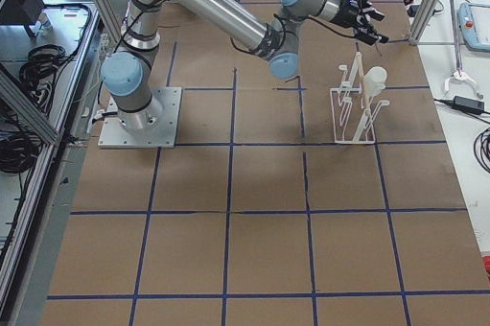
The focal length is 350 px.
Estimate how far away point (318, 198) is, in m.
1.082
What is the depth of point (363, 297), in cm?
93.9
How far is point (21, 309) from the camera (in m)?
1.692
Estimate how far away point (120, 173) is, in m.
1.128
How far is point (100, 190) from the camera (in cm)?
109.9
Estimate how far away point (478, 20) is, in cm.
153.2
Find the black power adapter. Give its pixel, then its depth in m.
(467, 104), 1.328 m
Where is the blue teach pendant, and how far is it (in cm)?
(480, 27), 151.9 cm
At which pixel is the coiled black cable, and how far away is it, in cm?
(488, 151), 124.1 cm
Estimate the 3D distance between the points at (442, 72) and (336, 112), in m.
0.542
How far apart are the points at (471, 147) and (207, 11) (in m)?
1.016
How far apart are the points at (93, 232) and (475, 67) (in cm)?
153.8
